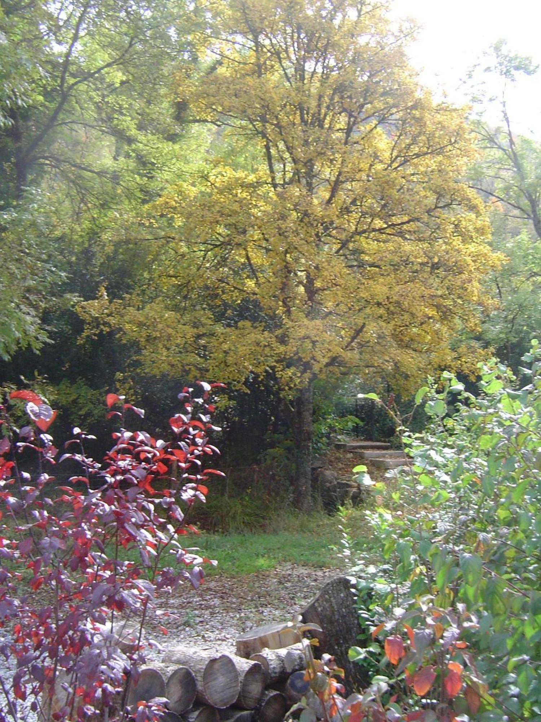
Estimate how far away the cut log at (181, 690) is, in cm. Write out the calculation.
Edges: (181, 666), (181, 715)
Real size ~ 25.8 cm
Apparent size = 715 - 666 = 49 px
Focal length ~ 710 px
Depth = focal length * real size / apparent size = 710 * 25.8 / 49 = 373.8 cm
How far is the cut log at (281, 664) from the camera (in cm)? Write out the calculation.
Edges: (250, 658), (306, 667)
Real size ~ 33.6 cm
Apparent size = sqrt((306 - 250)**2 + (667 - 658)**2) = 57 px
Depth = focal length * real size / apparent size = 710 * 33.6 / 57 = 418.5 cm
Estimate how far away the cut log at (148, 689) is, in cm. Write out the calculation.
Edges: (147, 667), (146, 702)
Real size ~ 18.0 cm
Apparent size = sqrt((147 - 146)**2 + (702 - 667)**2) = 35 px
Depth = focal length * real size / apparent size = 710 * 18.0 / 35 = 365.1 cm
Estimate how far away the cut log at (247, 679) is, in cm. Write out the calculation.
Edges: (244, 658), (251, 710)
Real size ~ 29.4 cm
Apparent size = sqrt((251 - 244)**2 + (710 - 658)**2) = 52 px
Depth = focal length * real size / apparent size = 710 * 29.4 / 52 = 401.4 cm
